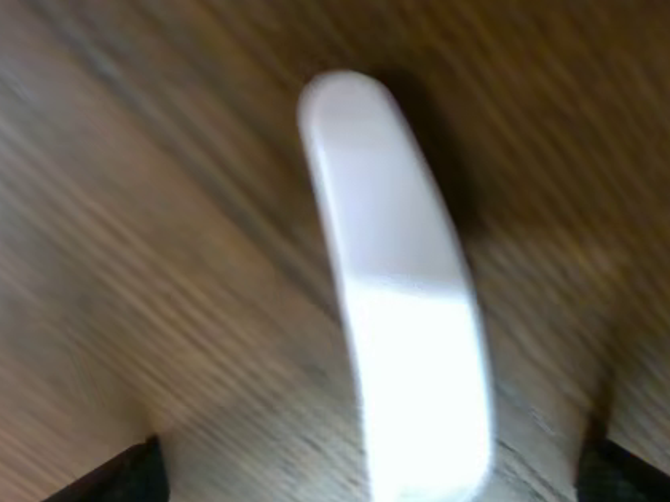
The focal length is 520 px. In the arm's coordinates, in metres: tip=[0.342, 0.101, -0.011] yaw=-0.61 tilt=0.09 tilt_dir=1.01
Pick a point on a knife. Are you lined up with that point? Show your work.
Knife: at (399, 333)
Going straight down, the gripper lands at: (372, 470)
Error right in the image ≈ 0.004 m
Error up in the image ≈ 0.029 m
Image right, in the arm's axes = (cos(yaw), sin(yaw)) = (cos(-0.61), sin(-0.61)) = (0.820, -0.573)
Image up, in the arm's axes = (-sin(yaw), cos(yaw)) = (0.573, 0.820)
Move = error right × image right + error up × image up = 0.004 × (0.820, -0.573) + 0.029 × (0.573, 0.820) = (0.020, 0.021) m
New position = tip + move = (0.342, 0.101) + (0.020, 0.021) = (0.362, 0.122) m
Distance to move = √(0.020² + 0.021²) = 0.029 m
Lined up (within 0.02 m)? 0.029 ≥ 0.02, so no
